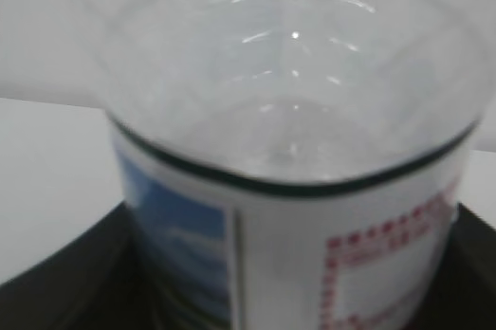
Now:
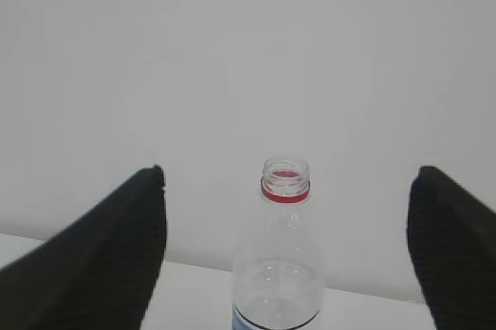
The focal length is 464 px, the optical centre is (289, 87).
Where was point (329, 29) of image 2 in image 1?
out of view
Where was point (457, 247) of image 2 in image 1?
on the gripper
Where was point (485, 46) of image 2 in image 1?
out of view
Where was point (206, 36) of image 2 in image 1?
out of view
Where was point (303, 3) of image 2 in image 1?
out of view
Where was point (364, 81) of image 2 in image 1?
out of view
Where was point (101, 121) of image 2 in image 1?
out of view
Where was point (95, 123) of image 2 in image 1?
out of view
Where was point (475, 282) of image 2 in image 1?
on the gripper
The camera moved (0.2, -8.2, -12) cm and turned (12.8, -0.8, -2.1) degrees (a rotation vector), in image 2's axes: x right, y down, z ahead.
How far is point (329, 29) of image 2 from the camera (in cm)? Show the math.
Same point in image 1: out of view, so can't triangulate
Depth by eye ≈ 42.5 cm
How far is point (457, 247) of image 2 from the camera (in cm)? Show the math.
Same point in image 1: it moves with the camera, so can't triangulate
Depth by eye ≈ 8.9 cm
